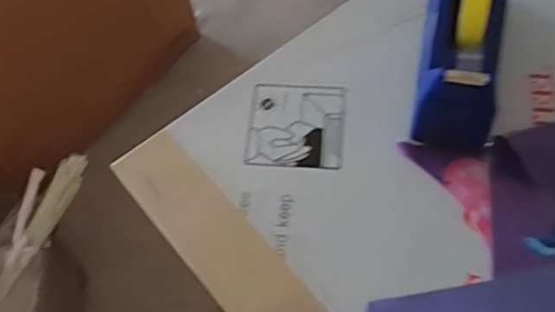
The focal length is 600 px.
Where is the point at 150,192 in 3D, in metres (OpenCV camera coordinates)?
(-0.117, 0.035, 0.563)

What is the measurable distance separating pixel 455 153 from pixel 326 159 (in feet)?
0.39

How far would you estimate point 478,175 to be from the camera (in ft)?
1.74

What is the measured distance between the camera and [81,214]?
1.01 meters

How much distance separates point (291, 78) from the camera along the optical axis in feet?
1.98

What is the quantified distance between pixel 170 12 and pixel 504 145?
2.507ft

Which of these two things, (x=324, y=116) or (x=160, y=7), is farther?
(x=160, y=7)

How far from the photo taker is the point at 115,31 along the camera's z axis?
1057 millimetres

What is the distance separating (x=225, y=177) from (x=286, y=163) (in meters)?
0.06

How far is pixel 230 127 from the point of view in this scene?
0.58 meters

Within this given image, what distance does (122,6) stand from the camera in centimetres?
103.6

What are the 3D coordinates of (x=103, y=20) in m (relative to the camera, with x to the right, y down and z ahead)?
(-0.287, -0.225, 1.021)

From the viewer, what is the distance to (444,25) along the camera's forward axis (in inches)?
21.14

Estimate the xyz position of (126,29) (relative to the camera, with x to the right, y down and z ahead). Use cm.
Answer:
(-26.4, -22.0, 107.5)

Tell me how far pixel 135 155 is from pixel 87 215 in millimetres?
481

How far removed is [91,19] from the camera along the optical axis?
999 millimetres

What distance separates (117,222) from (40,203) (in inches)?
7.71

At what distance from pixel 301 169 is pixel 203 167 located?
0.09 m

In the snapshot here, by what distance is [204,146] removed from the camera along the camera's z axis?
1.881 ft
